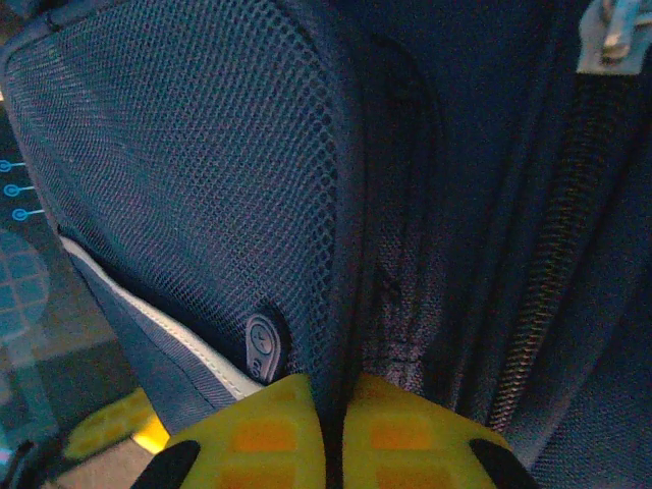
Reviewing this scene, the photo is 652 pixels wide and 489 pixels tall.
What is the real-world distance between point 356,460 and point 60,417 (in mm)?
701

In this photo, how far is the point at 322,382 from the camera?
83 millimetres

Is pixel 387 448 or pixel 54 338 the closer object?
pixel 387 448

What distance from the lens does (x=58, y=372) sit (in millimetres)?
591

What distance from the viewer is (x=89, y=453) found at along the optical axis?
7.65 inches

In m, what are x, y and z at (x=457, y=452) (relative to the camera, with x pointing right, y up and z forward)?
(0.019, -0.030, 0.059)

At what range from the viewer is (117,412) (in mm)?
217

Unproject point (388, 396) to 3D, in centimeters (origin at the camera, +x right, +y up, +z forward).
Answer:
(1.2, -2.9, 7.7)

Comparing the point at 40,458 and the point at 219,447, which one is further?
the point at 40,458

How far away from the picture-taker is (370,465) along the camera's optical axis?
56mm

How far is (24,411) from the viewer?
56.5 centimetres

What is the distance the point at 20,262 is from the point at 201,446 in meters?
0.670

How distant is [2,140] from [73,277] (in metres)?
0.222

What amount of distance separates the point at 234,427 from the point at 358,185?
0.154 feet

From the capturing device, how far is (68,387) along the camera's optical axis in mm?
597

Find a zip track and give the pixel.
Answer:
(555,255)

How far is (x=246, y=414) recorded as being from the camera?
0.072m

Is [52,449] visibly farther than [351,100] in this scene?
Yes

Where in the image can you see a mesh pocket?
[194,164]
